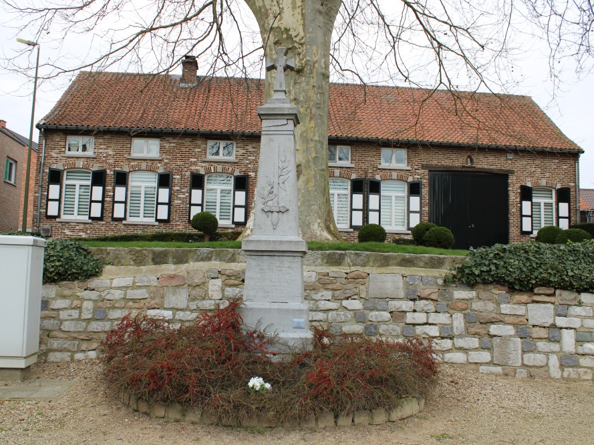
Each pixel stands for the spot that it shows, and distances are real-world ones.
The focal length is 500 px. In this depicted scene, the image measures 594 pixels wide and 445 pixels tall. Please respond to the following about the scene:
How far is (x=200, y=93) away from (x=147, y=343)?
56.6 feet

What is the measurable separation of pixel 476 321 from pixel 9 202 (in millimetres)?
27919

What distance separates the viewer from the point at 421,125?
65.3ft

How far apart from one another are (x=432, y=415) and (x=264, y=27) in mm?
7298

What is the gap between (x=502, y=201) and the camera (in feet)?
65.2

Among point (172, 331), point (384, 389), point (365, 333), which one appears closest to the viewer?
point (384, 389)

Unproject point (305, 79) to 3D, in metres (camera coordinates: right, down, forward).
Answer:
(0.16, -2.63, 9.11)

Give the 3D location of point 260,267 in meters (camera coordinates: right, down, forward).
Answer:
(-0.41, 0.49, 5.49)

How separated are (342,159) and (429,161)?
136 inches

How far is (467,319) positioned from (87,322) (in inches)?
209

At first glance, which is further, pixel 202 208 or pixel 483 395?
pixel 202 208

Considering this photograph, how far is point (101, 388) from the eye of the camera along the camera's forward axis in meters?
5.47

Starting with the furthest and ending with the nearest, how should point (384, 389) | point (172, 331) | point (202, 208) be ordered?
point (202, 208), point (172, 331), point (384, 389)

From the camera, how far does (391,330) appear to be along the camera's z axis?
7.01 m

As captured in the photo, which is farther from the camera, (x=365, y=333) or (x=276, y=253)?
(x=365, y=333)

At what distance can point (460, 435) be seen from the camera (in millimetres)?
4583

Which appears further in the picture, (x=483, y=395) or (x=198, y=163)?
(x=198, y=163)

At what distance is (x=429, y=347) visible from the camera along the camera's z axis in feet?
19.7

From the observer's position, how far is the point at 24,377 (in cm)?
585

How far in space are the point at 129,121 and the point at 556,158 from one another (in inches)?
660

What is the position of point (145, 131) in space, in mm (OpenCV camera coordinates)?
(-5513, -3303, 17980)

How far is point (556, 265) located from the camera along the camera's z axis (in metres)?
7.04

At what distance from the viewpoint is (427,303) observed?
7.08 m
